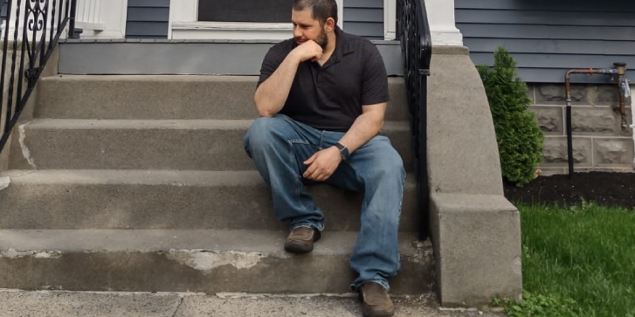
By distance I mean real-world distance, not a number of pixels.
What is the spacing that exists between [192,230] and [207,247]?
264 mm

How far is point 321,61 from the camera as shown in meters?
2.14

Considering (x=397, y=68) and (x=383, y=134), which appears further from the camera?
(x=397, y=68)

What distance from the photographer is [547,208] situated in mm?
3201

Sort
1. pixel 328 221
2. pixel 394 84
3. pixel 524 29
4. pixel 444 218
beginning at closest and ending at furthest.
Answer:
pixel 444 218
pixel 328 221
pixel 394 84
pixel 524 29

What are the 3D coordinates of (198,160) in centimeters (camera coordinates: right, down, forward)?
(-62, 1, 246)

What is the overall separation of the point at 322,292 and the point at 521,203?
6.93 ft

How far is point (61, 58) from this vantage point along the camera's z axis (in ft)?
9.92

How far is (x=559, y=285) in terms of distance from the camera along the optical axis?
6.17ft

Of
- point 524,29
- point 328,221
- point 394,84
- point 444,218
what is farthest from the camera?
point 524,29

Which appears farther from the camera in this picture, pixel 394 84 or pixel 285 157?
pixel 394 84

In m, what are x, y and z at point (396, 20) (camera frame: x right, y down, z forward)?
(0.58, -1.02, 3.51)

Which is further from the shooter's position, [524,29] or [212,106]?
[524,29]

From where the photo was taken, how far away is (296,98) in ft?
6.96

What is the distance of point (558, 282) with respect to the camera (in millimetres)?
1932

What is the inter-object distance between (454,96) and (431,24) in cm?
119

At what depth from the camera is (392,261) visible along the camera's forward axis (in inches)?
69.7

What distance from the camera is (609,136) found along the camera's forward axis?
4.23m

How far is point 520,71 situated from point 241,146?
2859 mm

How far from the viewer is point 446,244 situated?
1.79m

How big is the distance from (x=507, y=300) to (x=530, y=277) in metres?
0.24

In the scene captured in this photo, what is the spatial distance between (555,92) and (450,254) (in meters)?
3.10

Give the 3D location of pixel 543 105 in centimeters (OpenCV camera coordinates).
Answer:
(200, -47, 424)
